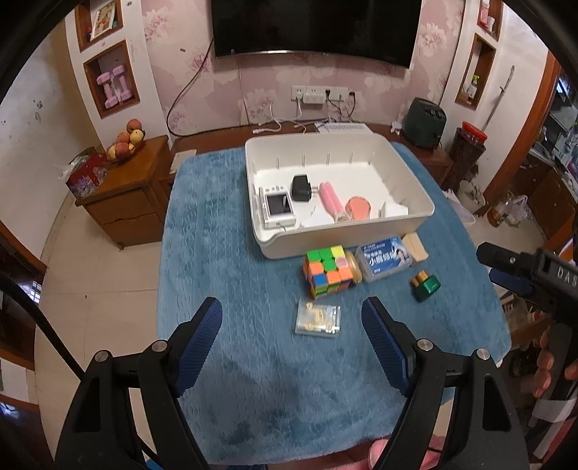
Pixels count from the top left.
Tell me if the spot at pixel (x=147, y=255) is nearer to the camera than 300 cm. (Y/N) Y
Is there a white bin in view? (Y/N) Y
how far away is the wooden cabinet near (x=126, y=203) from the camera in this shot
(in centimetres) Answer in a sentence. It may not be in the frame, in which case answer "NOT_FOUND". The camera is separated from the wooden cabinet near (x=126, y=203) by 82.9 cm.
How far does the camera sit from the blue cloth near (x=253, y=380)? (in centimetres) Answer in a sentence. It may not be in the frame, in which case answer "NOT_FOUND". The camera's distance to the blue cloth near (x=253, y=380) comes out to 25.8 cm.
